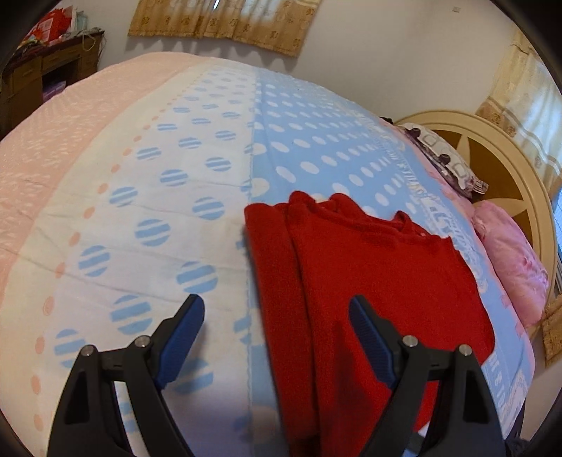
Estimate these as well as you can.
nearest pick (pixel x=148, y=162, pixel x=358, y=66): pixel x=148, y=162
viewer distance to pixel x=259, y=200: 8.7 inches
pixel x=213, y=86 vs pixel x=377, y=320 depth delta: 12.4 inches
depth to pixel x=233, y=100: 14.6 inches
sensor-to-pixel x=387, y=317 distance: 6.4 inches
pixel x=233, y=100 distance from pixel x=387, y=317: 17.9 inches
